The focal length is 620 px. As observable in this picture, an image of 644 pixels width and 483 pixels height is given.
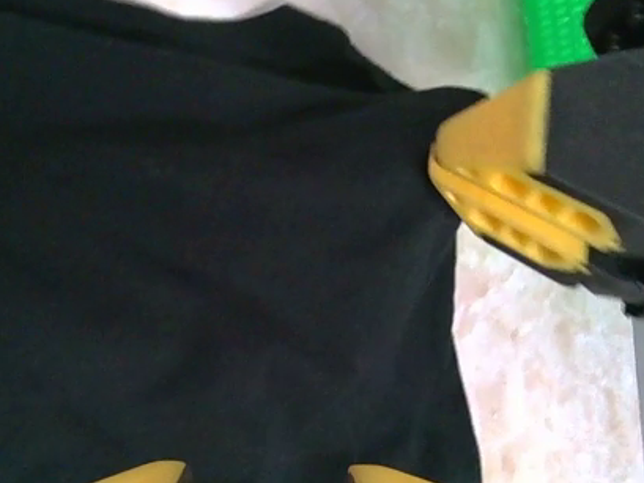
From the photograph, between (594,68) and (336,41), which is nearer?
(594,68)

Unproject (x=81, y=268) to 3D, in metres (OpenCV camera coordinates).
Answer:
(-0.073, 0.008, 0.181)

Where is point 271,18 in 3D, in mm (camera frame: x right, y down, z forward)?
(-22, -96, 270)

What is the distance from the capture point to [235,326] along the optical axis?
0.718 feet

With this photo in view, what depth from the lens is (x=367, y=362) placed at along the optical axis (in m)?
0.268

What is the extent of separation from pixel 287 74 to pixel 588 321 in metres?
0.371

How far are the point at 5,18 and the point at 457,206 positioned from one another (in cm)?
16.5

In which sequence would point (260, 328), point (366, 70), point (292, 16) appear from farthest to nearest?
point (366, 70), point (292, 16), point (260, 328)

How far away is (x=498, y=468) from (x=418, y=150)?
0.235 metres

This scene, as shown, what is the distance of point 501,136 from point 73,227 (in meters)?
0.135

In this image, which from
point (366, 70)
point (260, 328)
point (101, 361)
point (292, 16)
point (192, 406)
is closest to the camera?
point (101, 361)

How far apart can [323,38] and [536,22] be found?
0.755 ft

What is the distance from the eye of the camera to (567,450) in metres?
0.471

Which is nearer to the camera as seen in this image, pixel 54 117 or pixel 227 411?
pixel 54 117

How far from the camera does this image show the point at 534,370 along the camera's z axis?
441mm

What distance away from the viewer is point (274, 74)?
0.259 metres

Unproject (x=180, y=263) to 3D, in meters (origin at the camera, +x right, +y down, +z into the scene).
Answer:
(-0.048, 0.007, 0.206)

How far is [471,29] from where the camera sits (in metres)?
0.422

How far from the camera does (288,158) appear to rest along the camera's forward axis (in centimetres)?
23.6

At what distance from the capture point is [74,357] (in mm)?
175

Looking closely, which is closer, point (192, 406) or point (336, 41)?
point (192, 406)

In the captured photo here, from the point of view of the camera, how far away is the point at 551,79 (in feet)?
0.644

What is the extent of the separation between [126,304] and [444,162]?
0.115m
